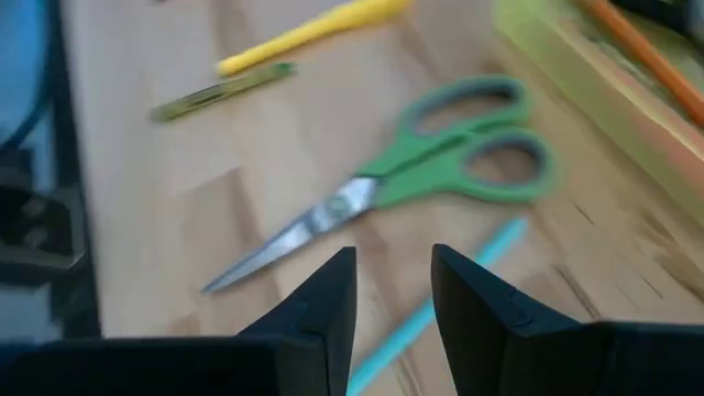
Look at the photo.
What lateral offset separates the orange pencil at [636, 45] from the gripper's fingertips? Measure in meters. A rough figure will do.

right: 0.14m

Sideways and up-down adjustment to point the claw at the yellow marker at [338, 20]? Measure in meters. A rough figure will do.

left: 0.02m, up: 0.08m

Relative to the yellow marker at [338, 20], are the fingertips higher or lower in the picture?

lower

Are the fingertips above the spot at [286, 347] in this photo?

yes

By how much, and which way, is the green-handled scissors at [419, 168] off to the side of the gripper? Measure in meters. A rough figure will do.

right: 0.02m

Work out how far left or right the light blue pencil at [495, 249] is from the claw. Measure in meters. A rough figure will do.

right: 0.05m

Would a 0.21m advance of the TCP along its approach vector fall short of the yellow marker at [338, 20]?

no

